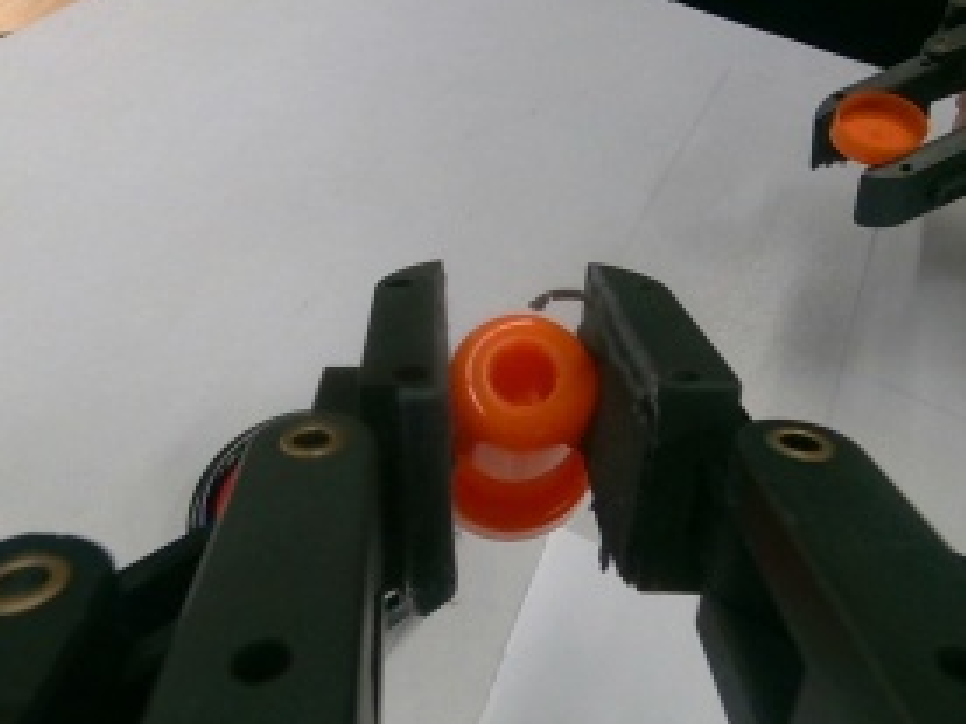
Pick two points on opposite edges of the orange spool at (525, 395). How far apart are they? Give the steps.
Actual size ≈ 3.0 cm
Edges: (525, 316), (525, 536)
Size in the image = 536 - 316 = 220 px
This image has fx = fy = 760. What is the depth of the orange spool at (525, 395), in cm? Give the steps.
Distance = focal length · actual size / size in the image = 760 · 3.0 / 220 = 10.4 cm
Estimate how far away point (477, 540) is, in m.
0.22
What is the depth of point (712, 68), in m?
0.40
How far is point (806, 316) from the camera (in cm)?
29.2
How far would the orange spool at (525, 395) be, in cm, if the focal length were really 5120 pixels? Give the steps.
Distance = focal length · actual size / size in the image = 5120 · 3.0 / 220 = 69.8 cm
